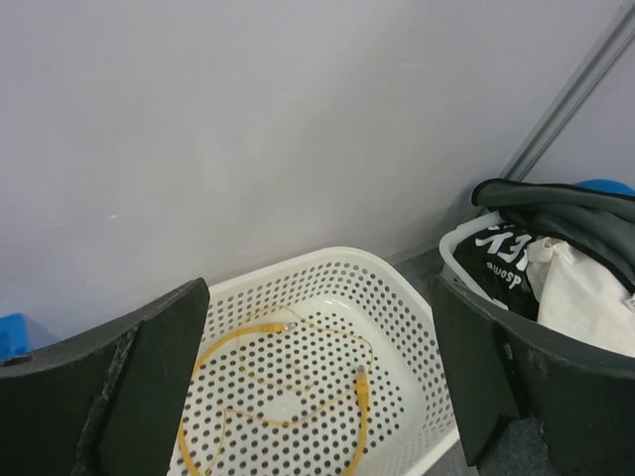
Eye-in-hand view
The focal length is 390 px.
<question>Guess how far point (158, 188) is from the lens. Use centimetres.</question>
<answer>Looking through the camera, point (158, 188) is about 29.8 cm away.</answer>
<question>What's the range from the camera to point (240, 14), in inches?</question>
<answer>Seen from the camera, point (240, 14) lies at a depth of 9.2 in.</answer>
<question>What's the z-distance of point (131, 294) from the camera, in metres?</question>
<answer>In camera coordinates, point (131, 294) has a depth of 0.371 m.</answer>
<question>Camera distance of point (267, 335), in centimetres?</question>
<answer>Measured from the camera, point (267, 335) is 44.9 cm away.</answer>
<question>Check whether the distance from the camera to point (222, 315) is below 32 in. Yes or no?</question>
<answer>Yes.</answer>
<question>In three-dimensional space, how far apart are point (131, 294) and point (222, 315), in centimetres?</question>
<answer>The actual distance between point (131, 294) and point (222, 315) is close to 9.3 cm.</answer>
